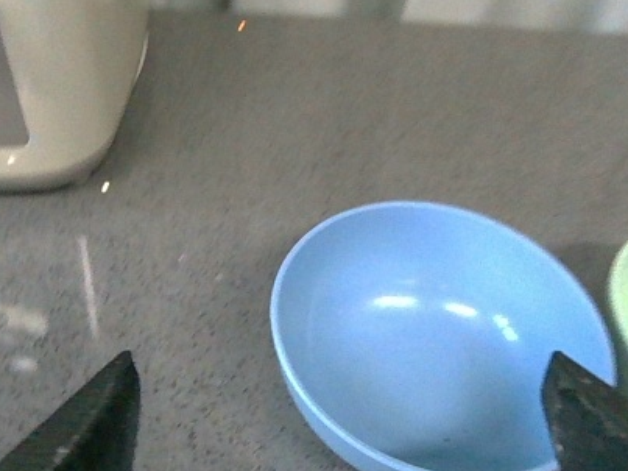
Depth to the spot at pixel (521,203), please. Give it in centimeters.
40.0 cm, roughly.

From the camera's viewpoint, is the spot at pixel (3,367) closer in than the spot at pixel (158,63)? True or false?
true

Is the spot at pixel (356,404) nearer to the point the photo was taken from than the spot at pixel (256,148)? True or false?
true

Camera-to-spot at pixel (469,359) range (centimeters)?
That's 29.2 cm.

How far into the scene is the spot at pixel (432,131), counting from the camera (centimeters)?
Depth: 45.0 cm.

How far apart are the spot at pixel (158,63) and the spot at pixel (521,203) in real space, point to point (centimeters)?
Approximately 29.3 cm.

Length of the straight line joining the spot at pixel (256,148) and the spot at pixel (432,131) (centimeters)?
It comes to 12.8 cm.

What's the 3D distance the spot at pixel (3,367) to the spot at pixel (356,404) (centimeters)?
Roughly 16.2 cm.

